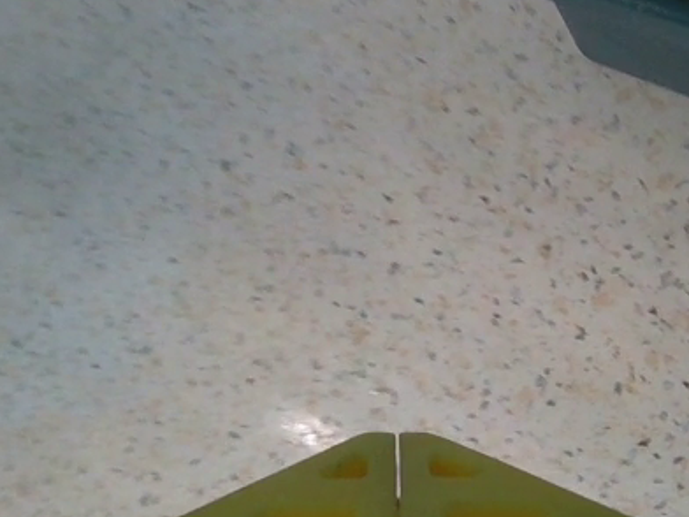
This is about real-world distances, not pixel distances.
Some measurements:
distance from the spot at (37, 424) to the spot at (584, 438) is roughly 21.2 centimeters
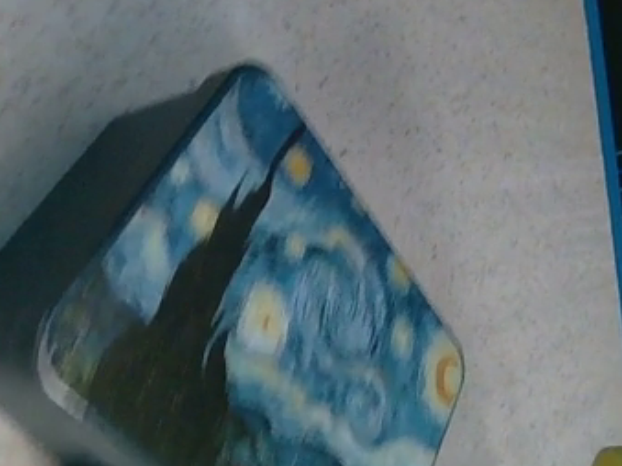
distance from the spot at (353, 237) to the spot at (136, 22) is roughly 12.9 centimeters
